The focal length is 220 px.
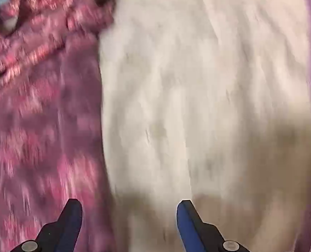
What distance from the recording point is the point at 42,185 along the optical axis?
167 millimetres

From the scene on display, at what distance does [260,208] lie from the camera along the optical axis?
0.112 metres

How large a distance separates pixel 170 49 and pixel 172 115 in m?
0.066

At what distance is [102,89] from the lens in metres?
0.191

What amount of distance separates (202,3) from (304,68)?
0.433 ft

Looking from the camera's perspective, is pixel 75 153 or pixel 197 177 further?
pixel 75 153

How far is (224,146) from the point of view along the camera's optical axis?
138 millimetres

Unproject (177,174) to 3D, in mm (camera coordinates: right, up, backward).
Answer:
(15, -32, -143)

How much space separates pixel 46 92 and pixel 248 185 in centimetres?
21.1

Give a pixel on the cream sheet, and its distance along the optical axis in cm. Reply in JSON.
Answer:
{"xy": [212, 98], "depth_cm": 15.4}

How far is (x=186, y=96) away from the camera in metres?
0.162

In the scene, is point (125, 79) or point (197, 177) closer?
point (197, 177)

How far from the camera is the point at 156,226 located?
13.5 cm

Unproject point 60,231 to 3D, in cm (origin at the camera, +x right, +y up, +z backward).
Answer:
(-4.0, -4.5, -8.0)

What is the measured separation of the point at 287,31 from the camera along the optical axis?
0.141 m

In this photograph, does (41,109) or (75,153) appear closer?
(75,153)

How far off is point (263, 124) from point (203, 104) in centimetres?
4.5

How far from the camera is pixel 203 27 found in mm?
187
